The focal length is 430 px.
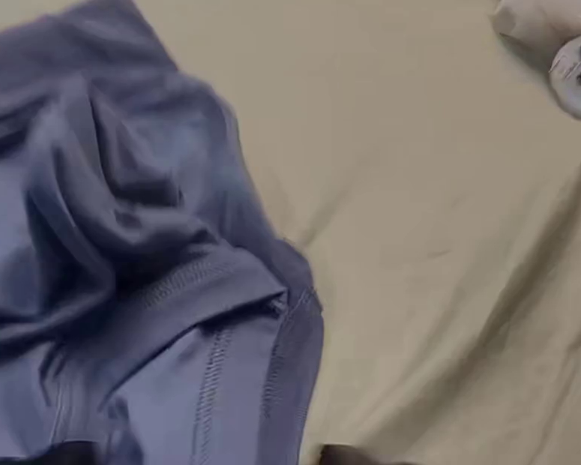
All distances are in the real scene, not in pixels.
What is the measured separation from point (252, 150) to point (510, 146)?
0.137 m

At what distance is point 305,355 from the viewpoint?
115 mm

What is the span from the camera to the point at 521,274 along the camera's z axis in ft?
0.504

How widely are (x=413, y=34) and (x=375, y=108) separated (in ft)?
0.345

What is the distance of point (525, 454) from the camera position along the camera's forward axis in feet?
0.370

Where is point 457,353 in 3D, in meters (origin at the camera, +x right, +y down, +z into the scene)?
(0.054, 0.037, 0.126)

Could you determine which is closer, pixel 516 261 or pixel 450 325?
pixel 450 325

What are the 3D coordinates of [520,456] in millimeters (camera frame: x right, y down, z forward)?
(76, 68, 112)

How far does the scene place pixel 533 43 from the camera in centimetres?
28.9

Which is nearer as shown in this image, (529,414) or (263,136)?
(529,414)

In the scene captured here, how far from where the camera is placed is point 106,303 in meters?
0.114

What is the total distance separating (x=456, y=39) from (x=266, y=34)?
14.6cm

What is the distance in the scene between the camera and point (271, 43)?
0.212 metres

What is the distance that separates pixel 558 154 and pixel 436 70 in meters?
0.085

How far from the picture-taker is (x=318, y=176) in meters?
0.159

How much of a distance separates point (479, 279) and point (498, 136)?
10.0 centimetres

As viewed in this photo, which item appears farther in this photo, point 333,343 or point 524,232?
point 524,232

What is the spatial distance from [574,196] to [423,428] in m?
0.159

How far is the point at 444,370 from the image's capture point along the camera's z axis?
121 mm

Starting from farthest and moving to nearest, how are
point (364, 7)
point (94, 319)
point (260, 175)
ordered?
point (364, 7) → point (260, 175) → point (94, 319)

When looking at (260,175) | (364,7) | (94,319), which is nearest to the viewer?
(94,319)

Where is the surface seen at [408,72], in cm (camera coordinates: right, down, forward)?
(6.8, -8.8, 22.3)

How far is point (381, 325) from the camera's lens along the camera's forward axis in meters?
0.127
